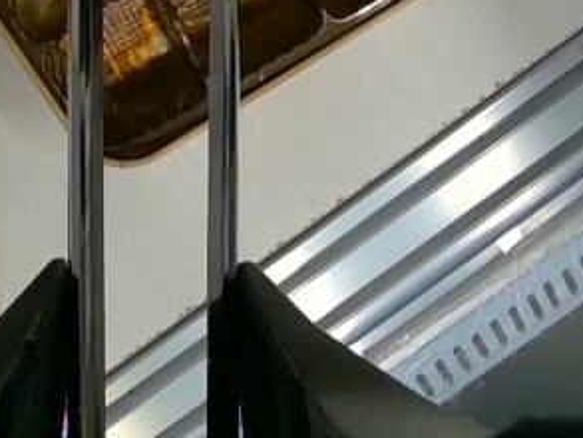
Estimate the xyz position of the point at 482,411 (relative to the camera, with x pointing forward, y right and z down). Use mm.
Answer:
(429, 97, 99)

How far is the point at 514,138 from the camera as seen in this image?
366 mm

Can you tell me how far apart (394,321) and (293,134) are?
0.369 ft

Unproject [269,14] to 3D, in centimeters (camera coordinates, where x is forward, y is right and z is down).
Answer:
(26.7, -0.8, -7.0)

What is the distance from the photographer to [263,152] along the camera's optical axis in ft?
1.061

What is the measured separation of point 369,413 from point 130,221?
24.3 centimetres

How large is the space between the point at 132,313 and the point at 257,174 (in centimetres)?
8.0

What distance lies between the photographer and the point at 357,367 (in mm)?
98

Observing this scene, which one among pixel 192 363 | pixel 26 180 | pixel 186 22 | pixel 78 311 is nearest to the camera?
pixel 78 311

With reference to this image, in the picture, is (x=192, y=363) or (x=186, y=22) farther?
(x=192, y=363)

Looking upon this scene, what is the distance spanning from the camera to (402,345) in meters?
0.391

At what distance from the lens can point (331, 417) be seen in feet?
0.264

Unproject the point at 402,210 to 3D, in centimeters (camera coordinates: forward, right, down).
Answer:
(36.0, 4.8, -0.4)

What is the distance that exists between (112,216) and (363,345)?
5.58 inches

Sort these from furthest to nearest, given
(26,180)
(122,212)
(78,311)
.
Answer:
(122,212) > (26,180) > (78,311)

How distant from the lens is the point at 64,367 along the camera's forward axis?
0.370ft

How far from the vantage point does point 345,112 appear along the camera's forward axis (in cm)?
33.0

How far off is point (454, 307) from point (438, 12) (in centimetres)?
14.4

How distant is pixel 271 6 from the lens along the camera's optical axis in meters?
0.269

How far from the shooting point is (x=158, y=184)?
1.022 feet

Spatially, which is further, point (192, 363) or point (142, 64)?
point (192, 363)

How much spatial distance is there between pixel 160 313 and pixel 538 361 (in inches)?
8.10
